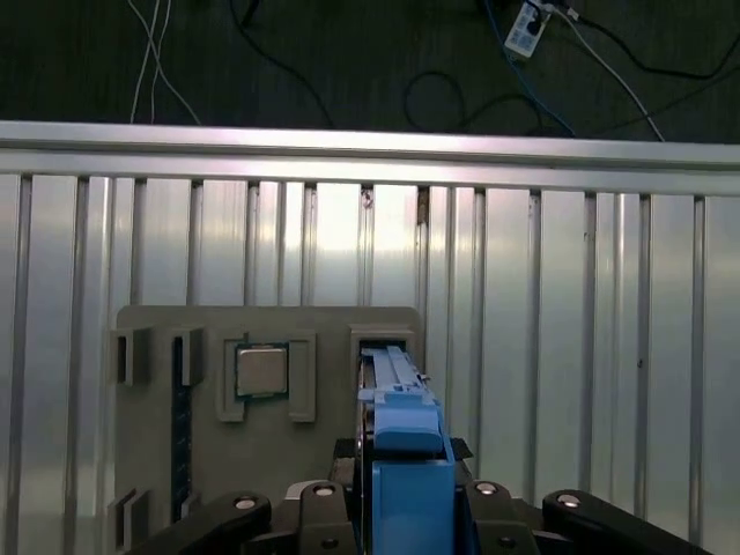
I need the actual distance from the spot at pixel 223,178 to the spot at pixel 54,90, not the on-screen one.
[1] 117.4 cm
[2] 49.7 cm
[3] 76.4 cm
[4] 180.4 cm

[1] 117.4 cm

how far between the spot at pixel 590,192 and the spot at pixel 271,464
[1] 60.0 cm
[2] 29.4 cm
[3] 42.0 cm
[4] 20.6 cm

[2] 29.4 cm

Give me the depth of the spot at pixel 91,452.
[1] 31.7 cm
[2] 146.4 cm
[3] 68.1 cm
[4] 314.7 cm

[1] 31.7 cm

What distance separates the spot at pixel 627,49 from the camera?
[1] 118.5 cm
[2] 55.4 cm

[1] 118.5 cm

Find the depth of the spot at pixel 54,90.
[1] 59.9 cm
[2] 116.8 cm
[3] 227.7 cm

[2] 116.8 cm

what is distance of the spot at pixel 590,192 to the camera
[1] 15.6 cm
[2] 22.6 cm
[3] 32.8 cm
[4] 47.6 cm

[3] 32.8 cm

How far away does the spot at pixel 667,52 sit from the point where this was shot?
[1] 256.0 cm
[2] 119.2 cm
[3] 174.7 cm
[4] 375.3 cm

[2] 119.2 cm

In this picture, how far from the camera is the spot at pixel 271,464?
[1] 63.4 cm
[2] 44.3 cm
[3] 30.9 cm

[3] 30.9 cm

